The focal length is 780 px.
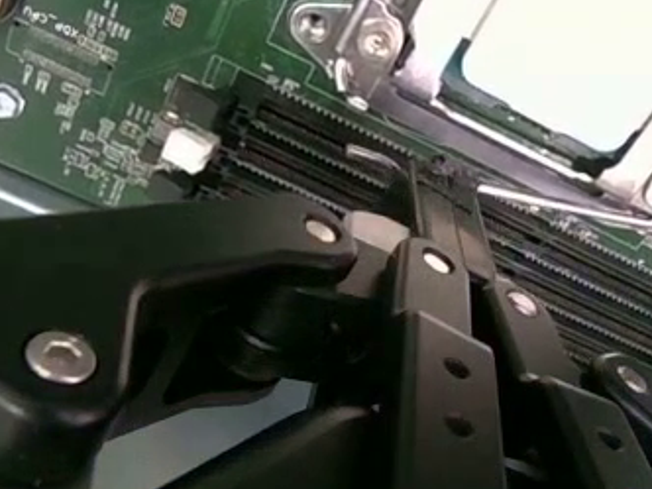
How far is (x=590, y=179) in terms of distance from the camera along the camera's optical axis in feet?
0.537

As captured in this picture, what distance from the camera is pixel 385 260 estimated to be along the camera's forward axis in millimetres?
125

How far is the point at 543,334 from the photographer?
119 millimetres

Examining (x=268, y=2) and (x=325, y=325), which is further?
(x=268, y=2)

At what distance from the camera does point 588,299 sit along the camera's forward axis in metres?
0.185

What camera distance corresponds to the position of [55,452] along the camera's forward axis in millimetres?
70

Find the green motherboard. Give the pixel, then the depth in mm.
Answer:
[132, 10], 159 mm

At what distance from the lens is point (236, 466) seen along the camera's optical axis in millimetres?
76

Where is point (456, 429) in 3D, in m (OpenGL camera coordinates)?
(0.014, -0.020, -0.084)

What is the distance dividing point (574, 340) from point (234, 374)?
0.360ft

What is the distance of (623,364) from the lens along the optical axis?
0.397 feet

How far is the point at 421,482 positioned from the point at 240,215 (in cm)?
5.0

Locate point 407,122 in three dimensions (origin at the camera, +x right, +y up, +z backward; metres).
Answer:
(0.017, 0.026, -0.164)

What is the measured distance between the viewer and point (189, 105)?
15.1cm

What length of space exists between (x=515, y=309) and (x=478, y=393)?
0.036m

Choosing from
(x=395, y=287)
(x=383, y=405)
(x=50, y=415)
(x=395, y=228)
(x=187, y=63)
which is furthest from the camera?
(x=187, y=63)

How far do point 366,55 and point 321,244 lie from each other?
57mm

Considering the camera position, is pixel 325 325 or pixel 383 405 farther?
pixel 325 325
